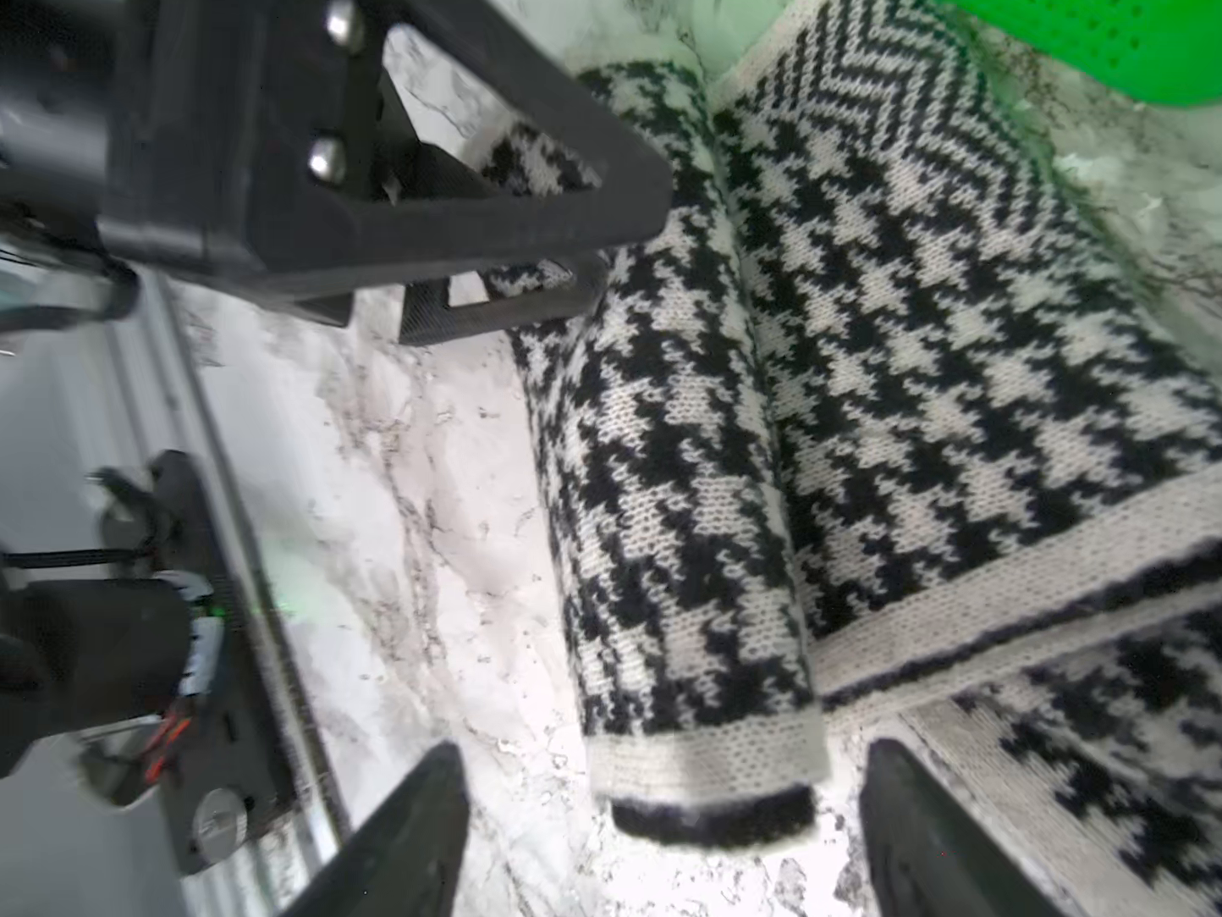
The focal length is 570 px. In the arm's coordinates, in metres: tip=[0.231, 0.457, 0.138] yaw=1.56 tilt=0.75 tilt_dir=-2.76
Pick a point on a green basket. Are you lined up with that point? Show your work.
Green basket: at (1179, 25)
Spot straight below the gripper: (716, 720)
Offset right in the image ≈ 0.131 m
Offset up in the image ≈ 0.179 m
Image right, in the arm's axes = (cos(yaw), sin(yaw)) = (cos(1.56), sin(1.56)) = (0.011, 1.000)
Image up, in the arm's axes = (-sin(yaw), cos(yaw)) = (-1.000, 0.011)
Move = offset right · image right + offset up · image up = 0.131 · (0.011, 1.000) + 0.179 · (-1.000, 0.011) = (-0.178, 0.133) m
Goal = tip + move = (0.231, 0.457) + (-0.178, 0.133) = (0.053, 0.590) m
Distance to move = √((-0.178)² + 0.133²) = 0.222 m
Lined up (within 0.02 m)? 0.222 ≥ 0.02, so no
